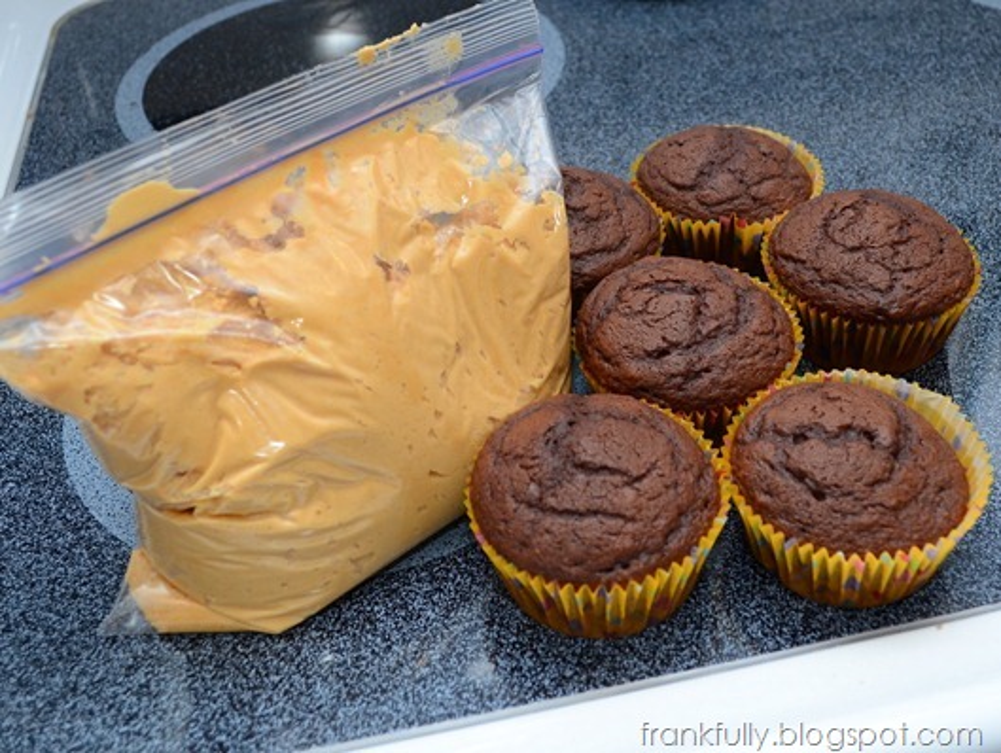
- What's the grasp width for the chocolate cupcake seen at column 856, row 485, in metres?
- Approximately 0.068 m.
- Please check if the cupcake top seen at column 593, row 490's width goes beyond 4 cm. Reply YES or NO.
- YES.
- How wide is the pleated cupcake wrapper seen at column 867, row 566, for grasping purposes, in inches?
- Approximately 2.6 in.
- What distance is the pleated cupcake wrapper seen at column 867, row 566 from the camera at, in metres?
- Approximately 0.408 m.
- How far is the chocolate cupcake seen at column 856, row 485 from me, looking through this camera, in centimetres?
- Approximately 41.3 cm.
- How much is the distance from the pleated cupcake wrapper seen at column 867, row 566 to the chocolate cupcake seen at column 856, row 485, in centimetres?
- Approximately 2.1 cm.
